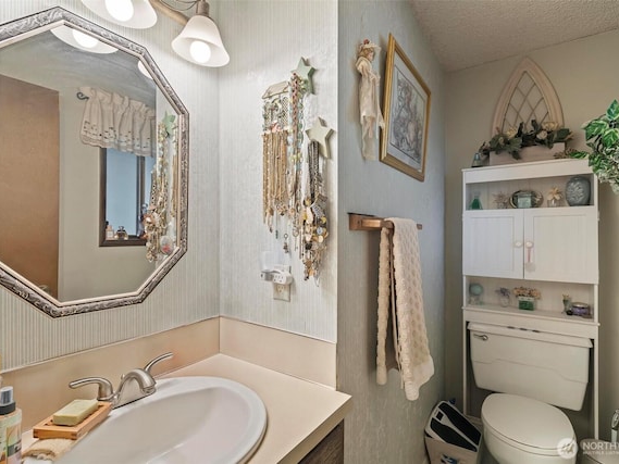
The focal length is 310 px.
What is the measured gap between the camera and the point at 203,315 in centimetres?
118

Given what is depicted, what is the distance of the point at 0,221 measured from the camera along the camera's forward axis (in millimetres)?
718

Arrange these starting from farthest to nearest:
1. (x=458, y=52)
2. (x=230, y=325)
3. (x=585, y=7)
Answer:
(x=458, y=52) → (x=585, y=7) → (x=230, y=325)

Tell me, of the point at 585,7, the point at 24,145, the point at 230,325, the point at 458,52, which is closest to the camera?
the point at 24,145

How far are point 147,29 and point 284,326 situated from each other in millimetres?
1071

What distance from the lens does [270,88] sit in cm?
109

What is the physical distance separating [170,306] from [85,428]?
412mm

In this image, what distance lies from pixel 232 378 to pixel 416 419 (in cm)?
106

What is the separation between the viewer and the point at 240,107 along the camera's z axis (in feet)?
3.86

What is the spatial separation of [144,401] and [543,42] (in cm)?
260

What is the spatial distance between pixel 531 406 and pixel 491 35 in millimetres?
1990

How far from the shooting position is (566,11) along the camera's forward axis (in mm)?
1541

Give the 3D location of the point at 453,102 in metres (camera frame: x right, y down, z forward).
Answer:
(0.99, -0.90, 2.15)

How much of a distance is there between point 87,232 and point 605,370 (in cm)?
250

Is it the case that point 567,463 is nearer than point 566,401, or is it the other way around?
point 567,463

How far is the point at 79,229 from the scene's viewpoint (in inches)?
33.5

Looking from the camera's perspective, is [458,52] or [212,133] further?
[458,52]

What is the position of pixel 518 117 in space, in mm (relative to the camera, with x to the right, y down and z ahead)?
(1314, -718, 1951)

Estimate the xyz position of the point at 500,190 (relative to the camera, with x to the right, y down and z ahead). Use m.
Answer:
(1.21, -0.26, 1.96)

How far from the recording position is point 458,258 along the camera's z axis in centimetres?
211

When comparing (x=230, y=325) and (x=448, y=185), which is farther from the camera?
(x=448, y=185)

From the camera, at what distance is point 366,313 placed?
43.4 inches

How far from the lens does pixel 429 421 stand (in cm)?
175
